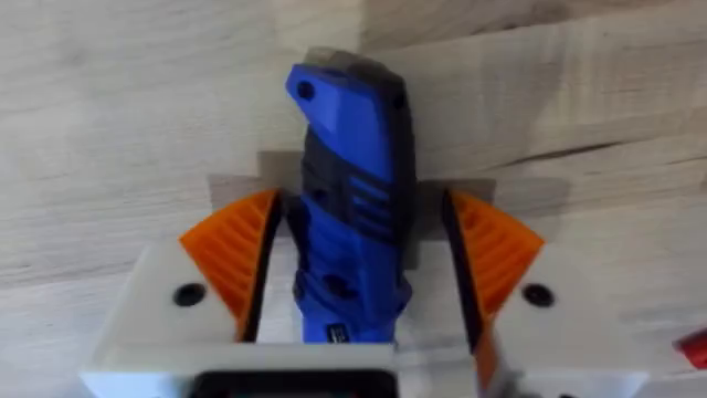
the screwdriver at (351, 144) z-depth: 15 centimeters.
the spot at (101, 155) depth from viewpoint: 19 centimeters.
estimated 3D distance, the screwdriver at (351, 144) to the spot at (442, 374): 18 centimeters.
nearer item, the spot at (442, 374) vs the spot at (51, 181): The spot at (51, 181).
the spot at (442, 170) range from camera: 19 centimeters.
